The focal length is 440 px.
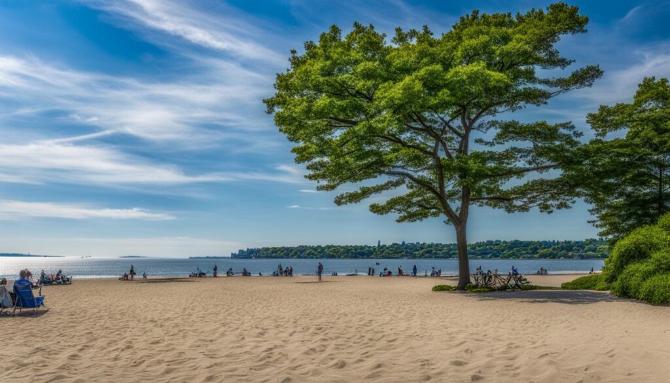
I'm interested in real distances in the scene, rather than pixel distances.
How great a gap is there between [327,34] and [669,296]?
20.7 m

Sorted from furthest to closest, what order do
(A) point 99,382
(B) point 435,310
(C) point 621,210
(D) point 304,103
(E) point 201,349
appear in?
1. (C) point 621,210
2. (D) point 304,103
3. (B) point 435,310
4. (E) point 201,349
5. (A) point 99,382

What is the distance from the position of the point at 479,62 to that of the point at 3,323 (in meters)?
22.3

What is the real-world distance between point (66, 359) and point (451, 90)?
19.6 meters

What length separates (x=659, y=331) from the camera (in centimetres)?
1091

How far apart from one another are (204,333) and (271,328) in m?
1.70

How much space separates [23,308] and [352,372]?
14082mm

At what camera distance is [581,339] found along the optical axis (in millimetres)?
9758

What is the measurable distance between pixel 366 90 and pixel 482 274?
13165mm

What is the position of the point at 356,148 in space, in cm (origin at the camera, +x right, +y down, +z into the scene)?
(117, -231, 2333)

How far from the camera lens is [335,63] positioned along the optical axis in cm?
2345

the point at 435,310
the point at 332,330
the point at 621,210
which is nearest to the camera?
the point at 332,330

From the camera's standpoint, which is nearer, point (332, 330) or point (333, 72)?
point (332, 330)

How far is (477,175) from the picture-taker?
22.9m

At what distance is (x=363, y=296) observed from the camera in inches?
873

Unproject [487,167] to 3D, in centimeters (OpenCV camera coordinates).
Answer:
(801, -127, 2292)

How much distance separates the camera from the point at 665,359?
7.92 metres

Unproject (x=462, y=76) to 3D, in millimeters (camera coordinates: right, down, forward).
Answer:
(6021, -5417, 20594)

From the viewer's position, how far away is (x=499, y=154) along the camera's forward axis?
2642 cm

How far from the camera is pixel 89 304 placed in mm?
17984

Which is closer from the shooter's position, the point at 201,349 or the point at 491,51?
the point at 201,349

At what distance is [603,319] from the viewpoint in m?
13.0

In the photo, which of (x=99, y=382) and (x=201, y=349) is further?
(x=201, y=349)
